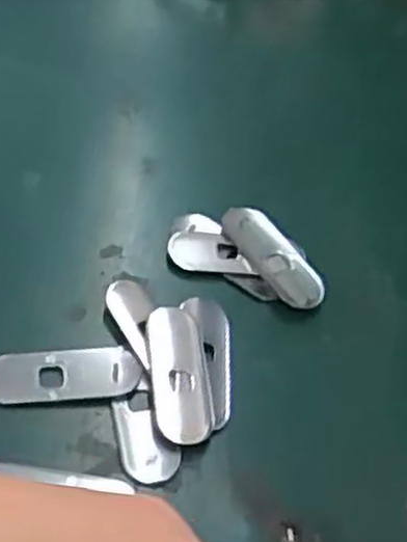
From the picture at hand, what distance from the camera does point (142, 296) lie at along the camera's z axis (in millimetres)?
288

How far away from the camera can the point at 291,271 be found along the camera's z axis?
11.94 inches

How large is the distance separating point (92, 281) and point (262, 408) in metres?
0.075

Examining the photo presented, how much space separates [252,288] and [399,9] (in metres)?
0.208

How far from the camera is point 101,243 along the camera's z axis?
30.1 cm

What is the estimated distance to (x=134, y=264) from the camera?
299mm

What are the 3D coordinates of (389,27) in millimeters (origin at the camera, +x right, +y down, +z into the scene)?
(93, -122, 422)

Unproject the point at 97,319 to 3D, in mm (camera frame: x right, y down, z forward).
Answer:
(-38, 17, 283)

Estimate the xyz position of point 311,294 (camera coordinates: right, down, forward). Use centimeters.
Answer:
(3.9, 0.9, 29.5)

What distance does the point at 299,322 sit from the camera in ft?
0.965

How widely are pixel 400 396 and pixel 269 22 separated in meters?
0.224

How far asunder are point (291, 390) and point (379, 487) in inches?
1.66

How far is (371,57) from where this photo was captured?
0.407 meters

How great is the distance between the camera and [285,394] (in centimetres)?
27.8

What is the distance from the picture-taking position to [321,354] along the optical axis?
287 mm

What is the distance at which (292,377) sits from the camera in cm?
28.2
